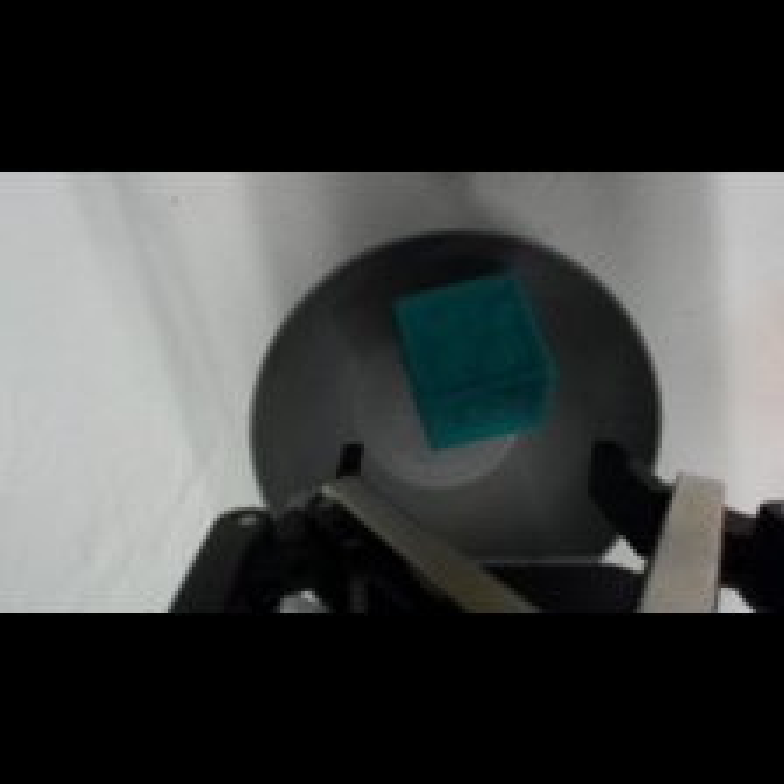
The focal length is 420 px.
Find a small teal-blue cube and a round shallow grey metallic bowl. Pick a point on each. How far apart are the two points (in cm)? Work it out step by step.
Small teal-blue cube: pixel (477, 362), depth ≈ 16.9 cm
Round shallow grey metallic bowl: pixel (334, 376), depth ≈ 22.2 cm
Gap in the image plane ≈ 6.5 cm
Depth gap = 22.2 - 16.9 = 5.3 cm
Total distance = √(gap in the image plane² + depth gap²) = √(6.5² + 5.3²) = 8.4 cm
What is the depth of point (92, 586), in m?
0.262
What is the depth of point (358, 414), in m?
0.236
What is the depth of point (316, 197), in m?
0.218
